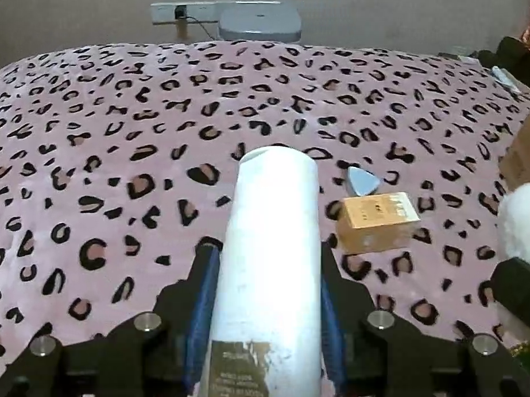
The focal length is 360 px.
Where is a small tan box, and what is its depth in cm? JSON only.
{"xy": [374, 222], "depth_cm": 35.1}
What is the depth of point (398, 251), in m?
0.374
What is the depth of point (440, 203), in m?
0.428
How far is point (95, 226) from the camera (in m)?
0.369
